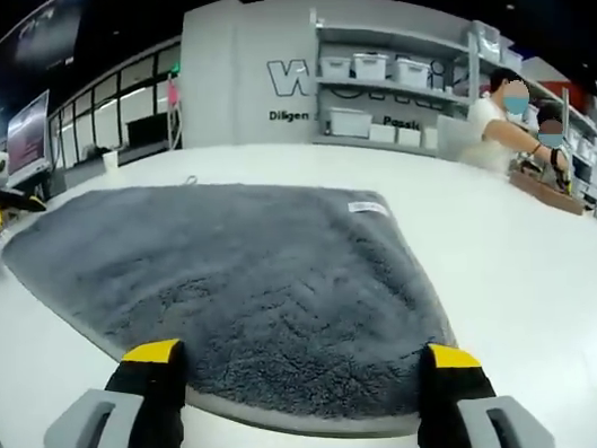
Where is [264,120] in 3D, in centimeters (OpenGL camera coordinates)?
(-39.3, 123.0, -261.7)

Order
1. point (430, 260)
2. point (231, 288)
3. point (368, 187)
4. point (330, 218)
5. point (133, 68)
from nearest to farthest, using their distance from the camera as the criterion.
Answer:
point (231, 288) → point (430, 260) → point (330, 218) → point (368, 187) → point (133, 68)

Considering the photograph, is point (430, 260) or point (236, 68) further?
point (236, 68)

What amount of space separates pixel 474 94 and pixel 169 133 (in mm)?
3349

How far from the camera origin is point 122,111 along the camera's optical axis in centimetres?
321.6

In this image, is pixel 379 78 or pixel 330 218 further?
pixel 379 78

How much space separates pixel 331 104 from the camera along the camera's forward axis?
2.44 metres

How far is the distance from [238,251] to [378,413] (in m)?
0.17

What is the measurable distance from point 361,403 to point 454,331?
0.08m

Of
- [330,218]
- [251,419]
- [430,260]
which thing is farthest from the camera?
[330,218]

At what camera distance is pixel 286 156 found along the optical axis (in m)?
0.71

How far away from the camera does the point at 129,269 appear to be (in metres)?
0.18

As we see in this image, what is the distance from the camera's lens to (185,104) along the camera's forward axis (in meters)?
2.44

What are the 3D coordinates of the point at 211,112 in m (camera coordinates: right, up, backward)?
(-1.030, 1.354, -2.511)

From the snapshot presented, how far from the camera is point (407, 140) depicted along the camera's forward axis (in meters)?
2.11

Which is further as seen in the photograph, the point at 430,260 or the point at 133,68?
the point at 133,68

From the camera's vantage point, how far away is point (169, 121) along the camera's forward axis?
2.42 metres

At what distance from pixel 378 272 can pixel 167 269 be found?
17.5 centimetres

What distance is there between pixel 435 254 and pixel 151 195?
0.44 metres

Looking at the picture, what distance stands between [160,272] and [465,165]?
1174 millimetres

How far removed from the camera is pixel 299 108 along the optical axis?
2522 millimetres

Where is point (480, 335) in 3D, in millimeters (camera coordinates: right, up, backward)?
(123, -72, -112)

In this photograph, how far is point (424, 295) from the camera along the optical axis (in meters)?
0.15
